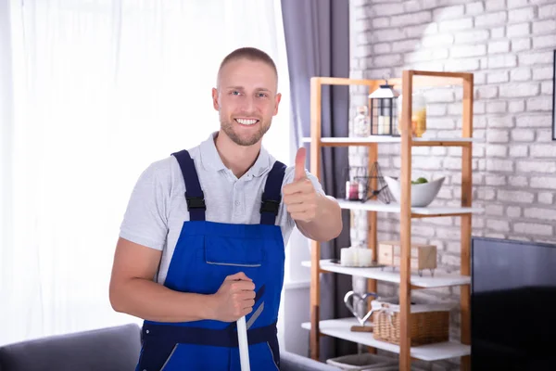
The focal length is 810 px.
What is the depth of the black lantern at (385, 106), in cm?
437.5
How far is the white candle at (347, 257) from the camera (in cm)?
453.5
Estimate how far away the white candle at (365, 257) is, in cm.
453.1
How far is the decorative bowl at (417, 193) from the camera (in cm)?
409.4
